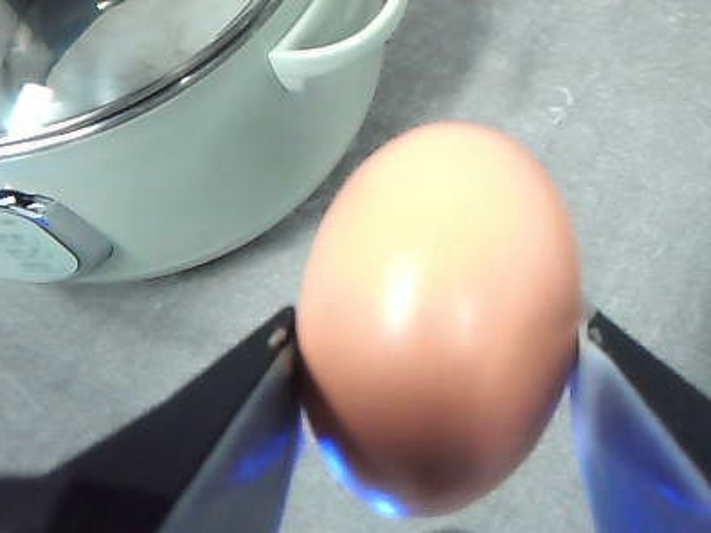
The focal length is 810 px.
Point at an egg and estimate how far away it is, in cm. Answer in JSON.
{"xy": [441, 298], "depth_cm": 10.3}
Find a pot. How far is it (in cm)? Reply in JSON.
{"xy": [125, 15], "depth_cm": 42.6}
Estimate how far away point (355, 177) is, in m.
0.123
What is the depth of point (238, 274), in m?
0.392
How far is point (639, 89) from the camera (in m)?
0.418
